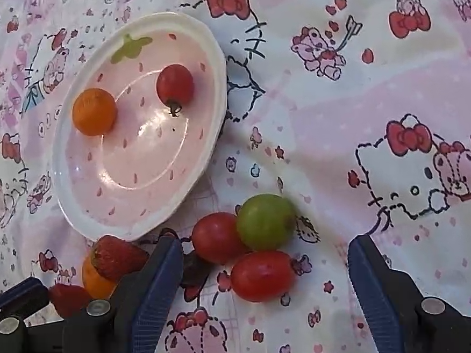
Operator: Tell me the distance between the strawberry at x=118, y=256 and the pink strawberry-pattern plate at x=101, y=199. Report lengths in mm. Roughly is fine.
Robot: 90 millimetres
Operator: i wonder if the red cherry tomato is wider than 10 millimetres
True or false?
Robot: true
Operator: How far is the pink strawberry-pattern plate from me, looking through this camera, in mm? Roughly is fine.
Robot: 263 millimetres
Operator: Depth to the Hello Kitty patterned cloth, please. Report lengths in mm. Roughly is fine.
Robot: 155 millimetres
Operator: Estimate the camera's range to the strawberry. Report lengths in mm. Roughly is fine.
Robot: 192 millimetres
